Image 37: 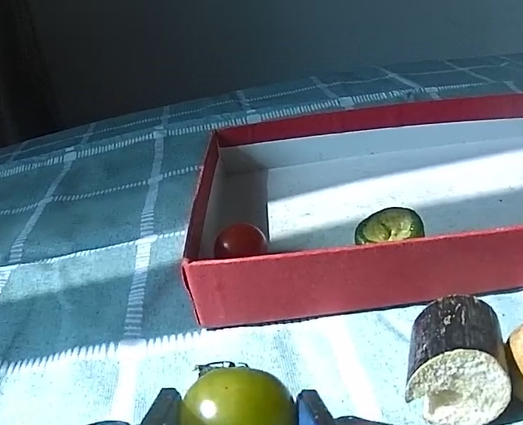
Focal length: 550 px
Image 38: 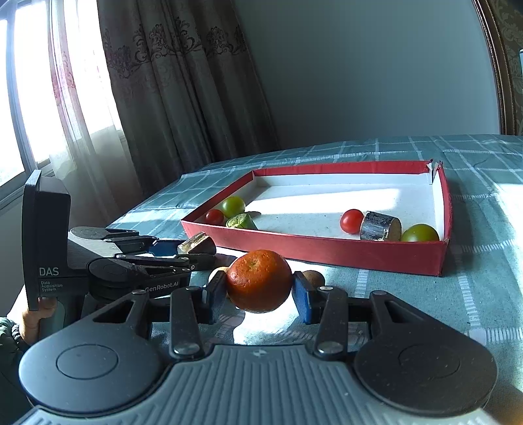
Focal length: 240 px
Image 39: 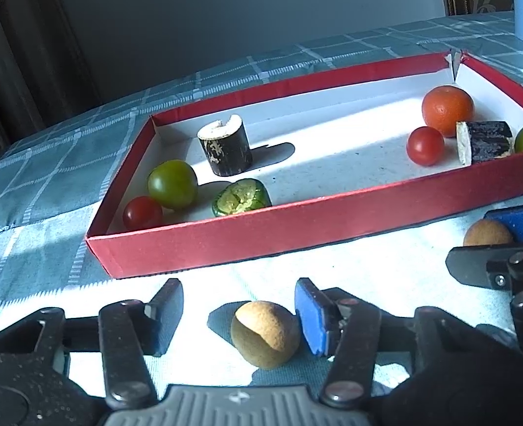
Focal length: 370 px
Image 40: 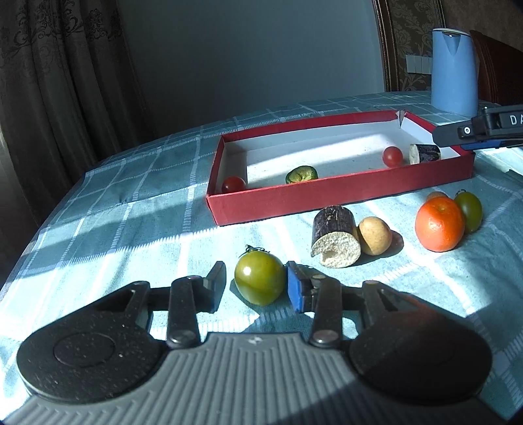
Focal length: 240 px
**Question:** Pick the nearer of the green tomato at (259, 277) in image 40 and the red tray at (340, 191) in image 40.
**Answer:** the green tomato

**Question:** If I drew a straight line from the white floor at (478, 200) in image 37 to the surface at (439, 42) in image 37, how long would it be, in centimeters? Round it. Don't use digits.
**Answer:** ninety-four centimetres

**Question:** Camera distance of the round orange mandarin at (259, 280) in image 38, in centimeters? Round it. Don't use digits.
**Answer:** twelve centimetres

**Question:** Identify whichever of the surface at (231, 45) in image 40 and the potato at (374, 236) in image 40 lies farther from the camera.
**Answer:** the surface at (231, 45) in image 40

